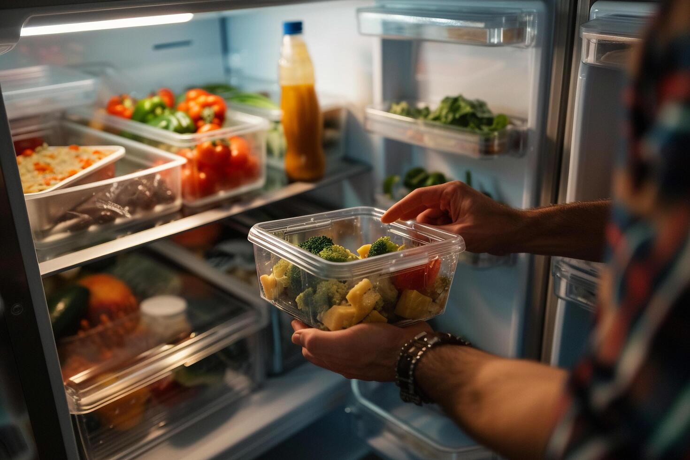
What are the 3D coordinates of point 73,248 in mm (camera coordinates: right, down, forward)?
(-495, 34, 1076)

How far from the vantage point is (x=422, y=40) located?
125 cm

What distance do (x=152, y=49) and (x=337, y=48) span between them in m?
0.52

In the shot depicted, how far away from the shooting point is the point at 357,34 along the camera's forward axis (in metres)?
1.51

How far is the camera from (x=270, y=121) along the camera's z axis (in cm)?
147

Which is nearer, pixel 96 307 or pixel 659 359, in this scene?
pixel 659 359

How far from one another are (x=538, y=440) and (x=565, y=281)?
60 centimetres

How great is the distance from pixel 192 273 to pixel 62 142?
453 mm

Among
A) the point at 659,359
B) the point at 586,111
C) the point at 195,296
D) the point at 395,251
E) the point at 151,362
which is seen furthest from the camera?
the point at 195,296

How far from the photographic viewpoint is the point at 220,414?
1.36 meters

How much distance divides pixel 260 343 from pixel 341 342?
67 cm

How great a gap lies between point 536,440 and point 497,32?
0.80 meters

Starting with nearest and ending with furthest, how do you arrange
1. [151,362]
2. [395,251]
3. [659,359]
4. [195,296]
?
[659,359]
[395,251]
[151,362]
[195,296]

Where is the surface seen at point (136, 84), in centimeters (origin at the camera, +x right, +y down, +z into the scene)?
(-58, -40, 164)

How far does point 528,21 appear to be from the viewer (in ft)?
3.67

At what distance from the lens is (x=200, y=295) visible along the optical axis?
1500 mm

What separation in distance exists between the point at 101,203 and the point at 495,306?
91 centimetres

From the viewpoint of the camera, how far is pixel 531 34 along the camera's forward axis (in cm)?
112

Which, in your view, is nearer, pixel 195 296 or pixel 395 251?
pixel 395 251

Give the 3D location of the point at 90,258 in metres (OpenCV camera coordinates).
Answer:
(-0.44, 0.05, 1.02)

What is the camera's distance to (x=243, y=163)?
1.34 metres

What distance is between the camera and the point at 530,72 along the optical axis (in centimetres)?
116

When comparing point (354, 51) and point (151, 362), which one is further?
point (354, 51)
